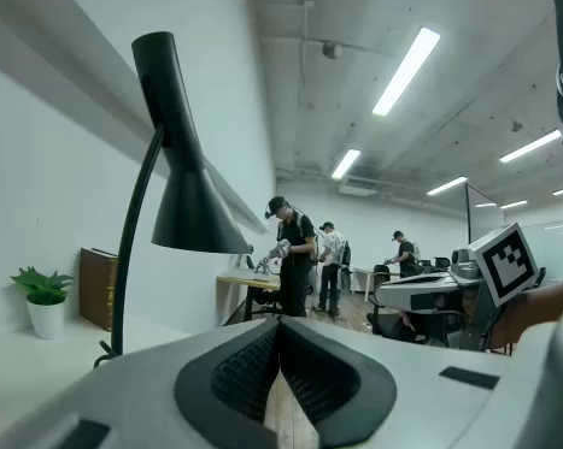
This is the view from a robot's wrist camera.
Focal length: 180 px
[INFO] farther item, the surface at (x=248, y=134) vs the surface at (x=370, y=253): The surface at (x=370, y=253)
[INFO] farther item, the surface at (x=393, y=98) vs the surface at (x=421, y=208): The surface at (x=421, y=208)
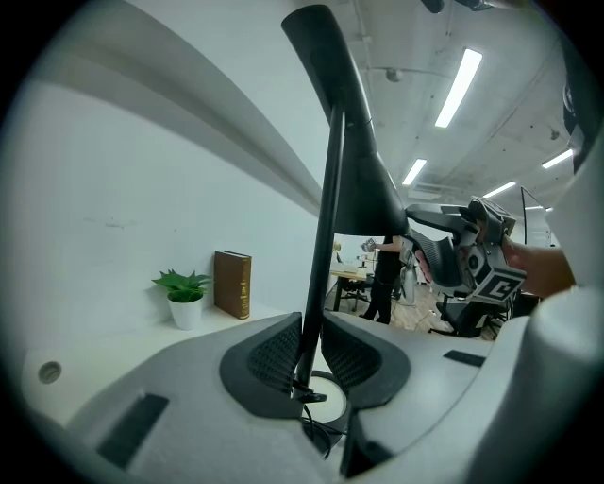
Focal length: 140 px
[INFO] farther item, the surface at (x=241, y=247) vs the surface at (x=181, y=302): The surface at (x=241, y=247)
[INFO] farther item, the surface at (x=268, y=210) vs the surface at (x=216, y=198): The surface at (x=268, y=210)
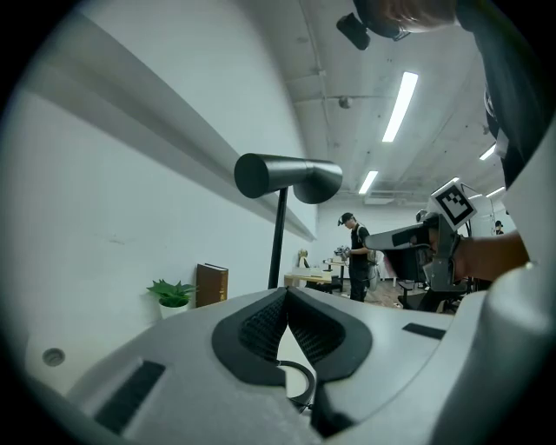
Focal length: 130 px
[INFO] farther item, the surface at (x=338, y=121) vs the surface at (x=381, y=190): The surface at (x=381, y=190)
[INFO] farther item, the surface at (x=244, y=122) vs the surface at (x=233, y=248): The surface at (x=233, y=248)
